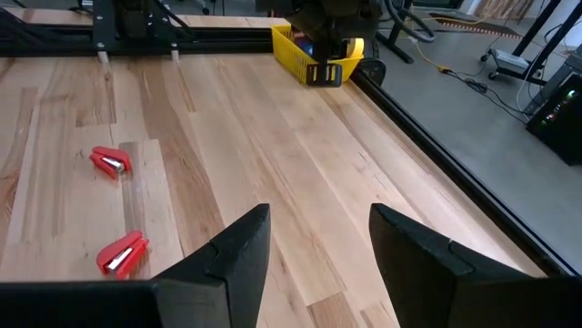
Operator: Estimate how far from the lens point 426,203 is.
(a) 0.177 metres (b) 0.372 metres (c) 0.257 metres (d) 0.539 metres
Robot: b
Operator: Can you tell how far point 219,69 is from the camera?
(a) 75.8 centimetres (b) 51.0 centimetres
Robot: b
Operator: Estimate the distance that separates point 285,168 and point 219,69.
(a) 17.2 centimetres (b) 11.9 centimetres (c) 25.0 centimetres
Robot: c
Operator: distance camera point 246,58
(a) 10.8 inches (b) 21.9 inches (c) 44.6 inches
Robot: b
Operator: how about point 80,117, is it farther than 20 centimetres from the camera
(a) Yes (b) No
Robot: a
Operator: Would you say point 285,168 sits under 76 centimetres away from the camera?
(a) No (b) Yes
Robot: b
